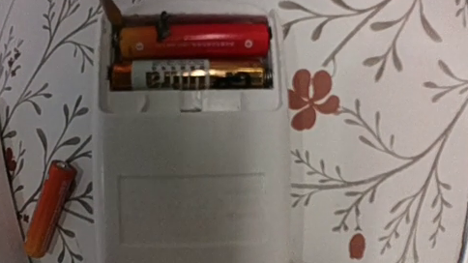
At full length, the red-orange battery at pixel x=194, y=40 measures close to 4.2cm.
Between the red-orange battery at pixel x=194, y=40 and the orange battery at pixel x=62, y=174, the one that lies farther from the camera is the orange battery.
